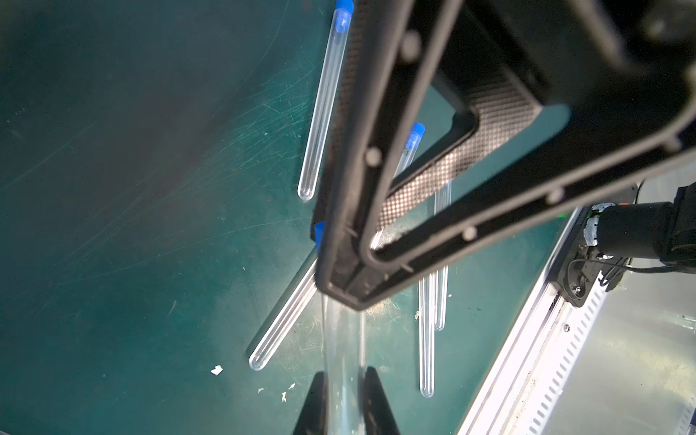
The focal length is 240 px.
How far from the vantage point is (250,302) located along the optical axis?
0.649 feet

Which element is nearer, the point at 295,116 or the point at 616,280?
the point at 295,116

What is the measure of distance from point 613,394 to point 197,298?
1.924ft

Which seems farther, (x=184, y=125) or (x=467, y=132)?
(x=184, y=125)

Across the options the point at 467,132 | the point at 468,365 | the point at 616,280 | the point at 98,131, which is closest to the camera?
the point at 467,132

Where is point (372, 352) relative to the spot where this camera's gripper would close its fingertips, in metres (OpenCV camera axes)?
(0.027, 0.064, 0.142)

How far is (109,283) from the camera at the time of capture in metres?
0.168

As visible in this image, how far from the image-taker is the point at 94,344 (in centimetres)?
16.7

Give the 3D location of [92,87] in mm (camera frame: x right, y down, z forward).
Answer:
(-166, -86, 160)

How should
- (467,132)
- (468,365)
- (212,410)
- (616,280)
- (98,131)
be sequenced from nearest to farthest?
(467,132) → (98,131) → (212,410) → (468,365) → (616,280)

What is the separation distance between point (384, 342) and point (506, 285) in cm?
16.8

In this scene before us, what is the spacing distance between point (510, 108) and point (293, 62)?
0.184 meters

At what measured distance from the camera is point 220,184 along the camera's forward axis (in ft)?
0.612

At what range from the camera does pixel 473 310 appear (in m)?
0.276

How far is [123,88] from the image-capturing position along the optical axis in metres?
0.165

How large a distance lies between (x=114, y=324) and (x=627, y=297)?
2.044 ft

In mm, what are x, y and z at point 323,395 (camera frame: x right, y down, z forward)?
(-7, 50, 77)

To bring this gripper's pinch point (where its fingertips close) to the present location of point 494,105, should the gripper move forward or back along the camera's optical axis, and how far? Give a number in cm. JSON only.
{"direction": "back", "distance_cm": 2.7}

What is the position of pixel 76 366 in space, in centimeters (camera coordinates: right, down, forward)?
(-18.2, 8.9, 16.4)

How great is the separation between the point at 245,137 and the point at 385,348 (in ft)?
0.722

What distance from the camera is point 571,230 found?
32.2 centimetres

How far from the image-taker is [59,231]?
0.158m

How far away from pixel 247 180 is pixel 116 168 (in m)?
0.083

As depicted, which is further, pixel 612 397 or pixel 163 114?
pixel 612 397

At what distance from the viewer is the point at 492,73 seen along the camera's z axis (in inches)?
2.55

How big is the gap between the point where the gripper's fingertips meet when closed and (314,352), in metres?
0.137

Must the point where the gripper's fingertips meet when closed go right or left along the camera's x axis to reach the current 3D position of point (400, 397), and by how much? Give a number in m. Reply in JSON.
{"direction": "right", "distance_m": 0.057}
